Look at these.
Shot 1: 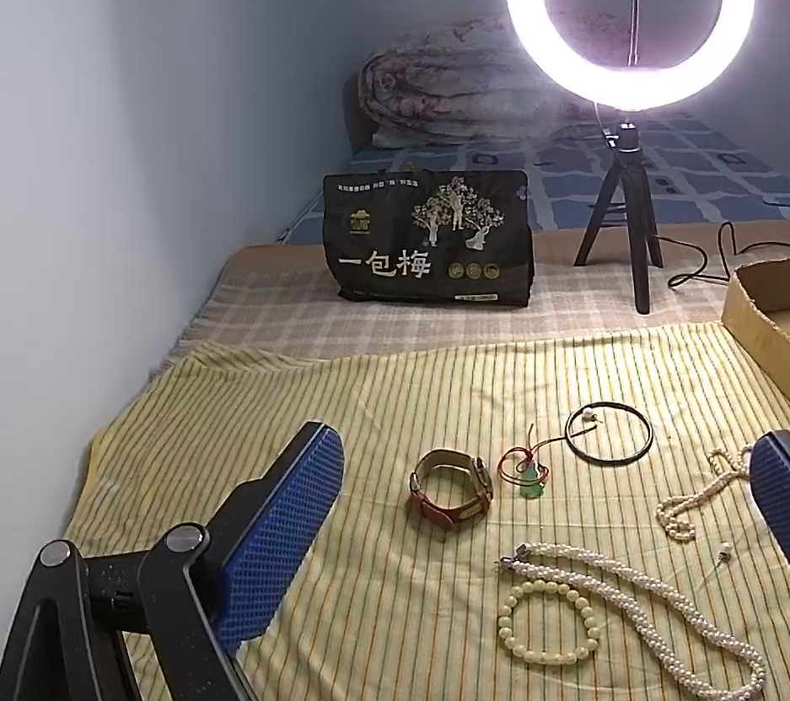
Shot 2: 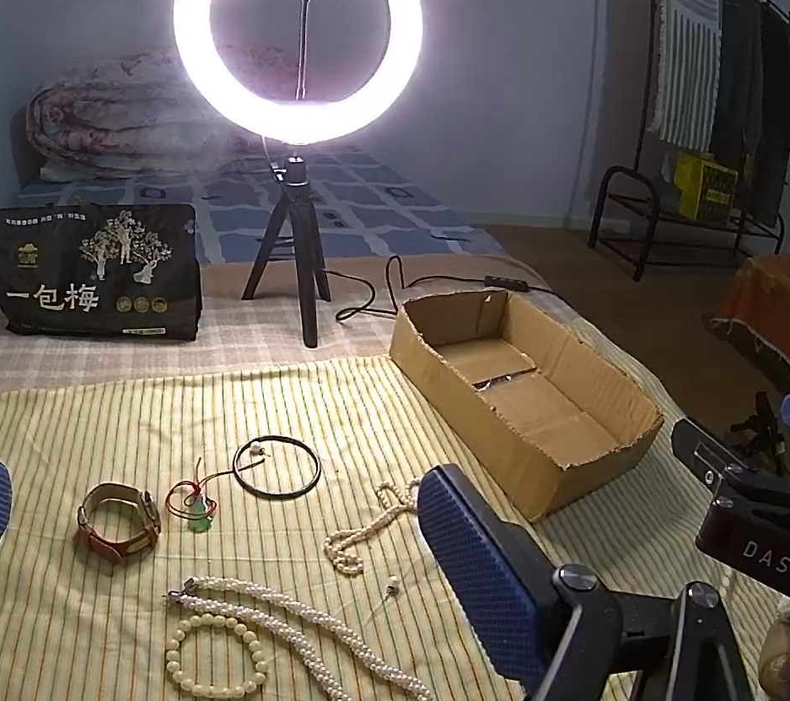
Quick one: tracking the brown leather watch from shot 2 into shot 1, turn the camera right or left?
right
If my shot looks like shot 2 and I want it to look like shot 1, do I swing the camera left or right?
left
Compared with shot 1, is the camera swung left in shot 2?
no
